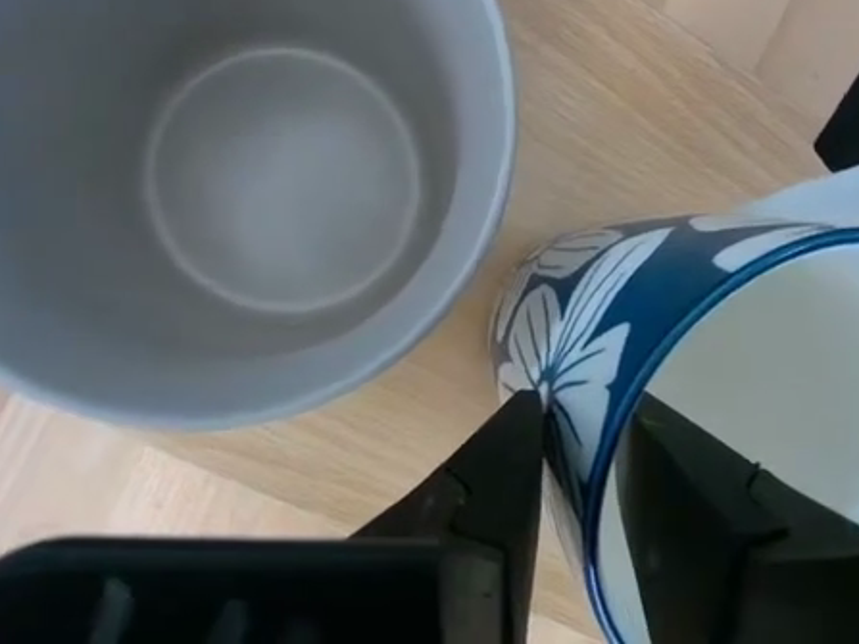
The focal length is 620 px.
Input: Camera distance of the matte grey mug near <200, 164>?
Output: About 7.1 in
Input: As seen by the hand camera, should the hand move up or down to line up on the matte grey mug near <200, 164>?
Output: Up
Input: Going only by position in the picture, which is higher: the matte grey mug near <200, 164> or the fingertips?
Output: The matte grey mug near <200, 164>
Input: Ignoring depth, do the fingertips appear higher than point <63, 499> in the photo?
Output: Yes
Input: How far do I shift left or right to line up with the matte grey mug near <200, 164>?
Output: Left by 4.0 in
